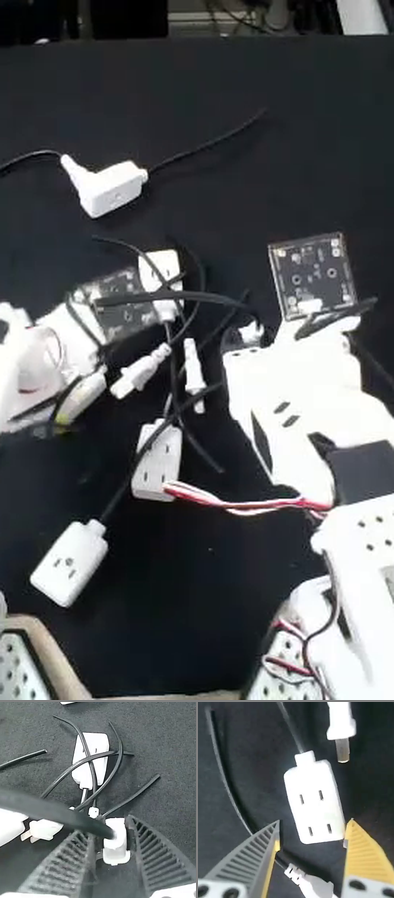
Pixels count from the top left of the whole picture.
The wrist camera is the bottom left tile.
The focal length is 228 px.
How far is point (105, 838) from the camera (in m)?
0.110
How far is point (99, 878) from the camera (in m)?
0.195
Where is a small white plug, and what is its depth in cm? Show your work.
Pixel: (113, 846)
Edges: (103, 841), (126, 841)
Size in pixels = 126 - 103 = 23 px
Real size ≈ 1.2 cm
Distance = focal length * real size / size in pixels = 228 * 1.2 / 23 = 11.9 cm
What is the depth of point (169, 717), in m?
0.255
